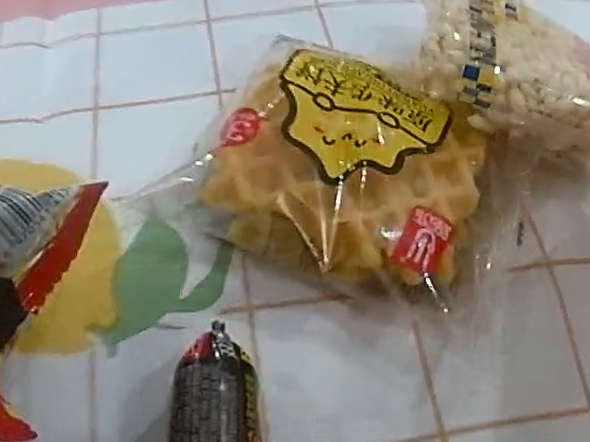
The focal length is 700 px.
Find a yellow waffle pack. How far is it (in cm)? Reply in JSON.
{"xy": [338, 167], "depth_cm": 19.3}
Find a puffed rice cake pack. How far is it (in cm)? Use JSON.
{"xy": [514, 74], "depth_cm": 19.3}
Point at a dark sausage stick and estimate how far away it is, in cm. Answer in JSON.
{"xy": [217, 435], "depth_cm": 13.4}
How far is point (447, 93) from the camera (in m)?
0.20
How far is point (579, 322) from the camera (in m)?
0.19
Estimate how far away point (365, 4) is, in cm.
27.9
